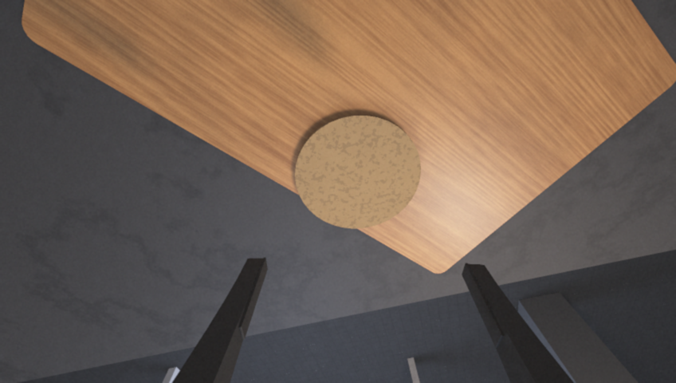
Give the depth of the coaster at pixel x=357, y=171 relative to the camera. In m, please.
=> 0.199 meters
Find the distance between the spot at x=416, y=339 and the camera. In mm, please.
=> 1422 millimeters
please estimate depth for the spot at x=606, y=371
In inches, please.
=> 38.9 inches
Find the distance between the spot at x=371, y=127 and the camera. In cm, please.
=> 18.3 centimeters
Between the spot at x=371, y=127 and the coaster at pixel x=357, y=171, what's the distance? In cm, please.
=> 3.2 centimeters
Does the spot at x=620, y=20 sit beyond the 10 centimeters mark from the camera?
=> yes
